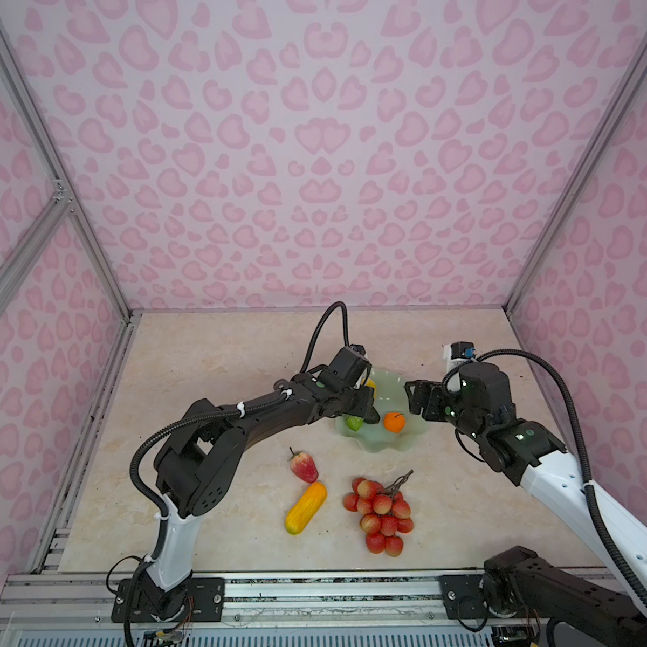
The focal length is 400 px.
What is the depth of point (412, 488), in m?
0.88
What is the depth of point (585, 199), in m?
0.95
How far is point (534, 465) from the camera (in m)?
0.52
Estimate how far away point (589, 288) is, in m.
0.95
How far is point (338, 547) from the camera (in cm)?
80.9
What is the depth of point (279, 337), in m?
1.18
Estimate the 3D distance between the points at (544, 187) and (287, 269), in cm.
67.4
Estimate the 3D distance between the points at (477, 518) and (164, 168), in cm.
103.8
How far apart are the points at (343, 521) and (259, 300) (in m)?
0.69
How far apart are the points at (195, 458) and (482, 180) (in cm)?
90.6
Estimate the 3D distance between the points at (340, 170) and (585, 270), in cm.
63.5
